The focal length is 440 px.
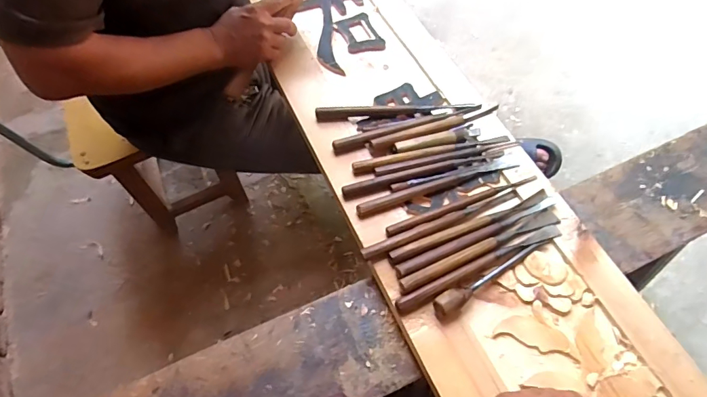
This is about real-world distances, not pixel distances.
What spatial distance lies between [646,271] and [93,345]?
1268mm

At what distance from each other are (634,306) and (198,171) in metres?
1.183

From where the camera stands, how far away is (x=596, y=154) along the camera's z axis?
4.572 feet

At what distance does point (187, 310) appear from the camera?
1.165 metres

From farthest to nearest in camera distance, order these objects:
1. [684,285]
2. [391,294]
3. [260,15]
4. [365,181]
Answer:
[684,285], [260,15], [365,181], [391,294]

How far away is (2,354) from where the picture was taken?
1.099m

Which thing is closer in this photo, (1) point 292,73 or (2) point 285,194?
(1) point 292,73

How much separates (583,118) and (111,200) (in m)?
1.544

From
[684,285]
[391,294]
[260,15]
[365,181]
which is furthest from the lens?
[684,285]

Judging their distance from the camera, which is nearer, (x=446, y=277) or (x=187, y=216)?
(x=446, y=277)

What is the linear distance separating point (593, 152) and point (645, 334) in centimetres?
95.6

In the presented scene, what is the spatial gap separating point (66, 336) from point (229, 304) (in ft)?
1.401

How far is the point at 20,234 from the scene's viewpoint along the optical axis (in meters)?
1.292

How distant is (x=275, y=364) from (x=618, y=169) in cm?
61.7

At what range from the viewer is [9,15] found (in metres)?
0.494

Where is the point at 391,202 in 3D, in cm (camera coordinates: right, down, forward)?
(5.5, 0.5, 63.0)

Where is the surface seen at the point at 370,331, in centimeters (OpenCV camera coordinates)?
(2.2, 17.9, 59.0)

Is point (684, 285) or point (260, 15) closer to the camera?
point (260, 15)

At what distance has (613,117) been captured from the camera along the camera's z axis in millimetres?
1568

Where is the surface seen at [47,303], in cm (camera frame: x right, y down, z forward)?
(-83.2, 28.5, 119.1)

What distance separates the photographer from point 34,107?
155.7 cm

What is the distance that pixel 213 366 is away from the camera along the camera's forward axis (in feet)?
1.882

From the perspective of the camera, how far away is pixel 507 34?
1.614m
